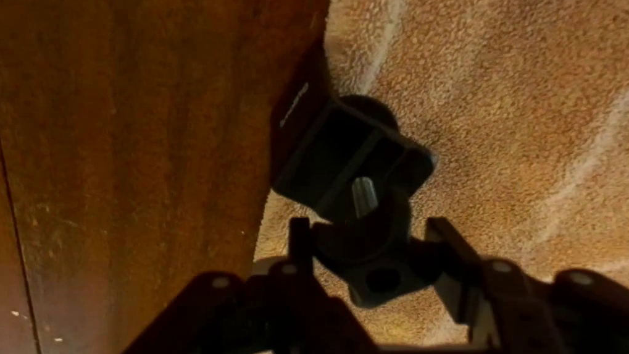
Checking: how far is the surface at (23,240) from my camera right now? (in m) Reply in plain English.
In camera coordinates, the surface at (23,240) has a depth of 0.282 metres.
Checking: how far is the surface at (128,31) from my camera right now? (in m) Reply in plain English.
In camera coordinates, the surface at (128,31) has a depth of 0.208 metres.
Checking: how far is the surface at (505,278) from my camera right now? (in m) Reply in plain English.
In camera coordinates, the surface at (505,278) has a depth of 0.122 metres.
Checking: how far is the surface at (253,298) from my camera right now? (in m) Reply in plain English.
In camera coordinates, the surface at (253,298) has a depth of 0.118 metres.
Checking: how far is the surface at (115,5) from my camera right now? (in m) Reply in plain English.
In camera coordinates, the surface at (115,5) has a depth of 0.201 metres.
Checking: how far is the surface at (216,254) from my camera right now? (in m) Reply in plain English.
In camera coordinates, the surface at (216,254) has a depth of 0.299 metres.
